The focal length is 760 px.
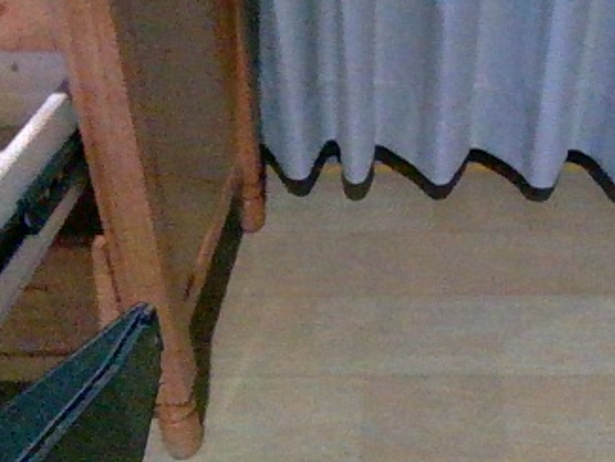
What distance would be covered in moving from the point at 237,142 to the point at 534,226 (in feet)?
1.427

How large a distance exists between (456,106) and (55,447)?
912 millimetres

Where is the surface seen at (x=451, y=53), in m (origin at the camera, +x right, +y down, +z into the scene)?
(0.176, -0.217, 0.899)

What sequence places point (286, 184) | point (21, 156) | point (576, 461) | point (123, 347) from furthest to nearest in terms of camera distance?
1. point (286, 184)
2. point (576, 461)
3. point (21, 156)
4. point (123, 347)

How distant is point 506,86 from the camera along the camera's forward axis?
954mm

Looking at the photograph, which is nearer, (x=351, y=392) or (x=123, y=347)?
(x=123, y=347)

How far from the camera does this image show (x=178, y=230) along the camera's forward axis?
2.037 ft

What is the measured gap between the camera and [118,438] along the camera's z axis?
9.4 centimetres

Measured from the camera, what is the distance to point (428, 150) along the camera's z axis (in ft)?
3.285

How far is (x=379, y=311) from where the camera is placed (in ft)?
2.961

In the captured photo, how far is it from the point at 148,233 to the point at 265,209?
48.8 centimetres

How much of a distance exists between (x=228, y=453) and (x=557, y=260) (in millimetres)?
481

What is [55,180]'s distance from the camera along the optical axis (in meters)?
0.522

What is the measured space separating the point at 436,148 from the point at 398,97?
0.085 m

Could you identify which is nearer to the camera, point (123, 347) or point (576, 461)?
point (123, 347)

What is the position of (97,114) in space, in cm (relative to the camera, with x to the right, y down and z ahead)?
(-13.5, -7.6, 50.4)

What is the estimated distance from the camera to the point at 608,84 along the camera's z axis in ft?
3.116

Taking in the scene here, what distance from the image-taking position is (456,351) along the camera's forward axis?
0.841 meters

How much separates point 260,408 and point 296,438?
0.181 feet

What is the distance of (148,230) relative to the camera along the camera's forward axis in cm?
55.6

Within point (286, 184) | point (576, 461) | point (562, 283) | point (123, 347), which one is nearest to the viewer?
point (123, 347)

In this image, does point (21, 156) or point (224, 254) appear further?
point (224, 254)

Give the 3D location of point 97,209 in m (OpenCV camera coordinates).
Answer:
(-0.149, -0.017, 0.564)
